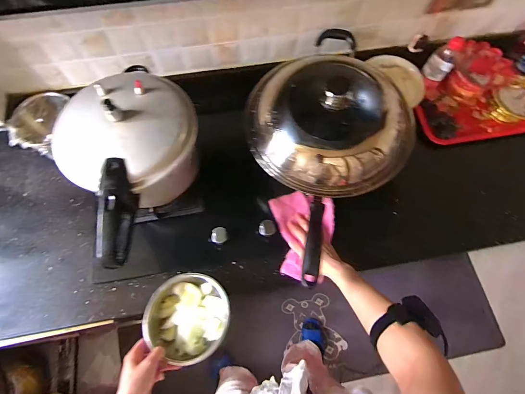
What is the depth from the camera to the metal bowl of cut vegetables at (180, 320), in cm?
62.2
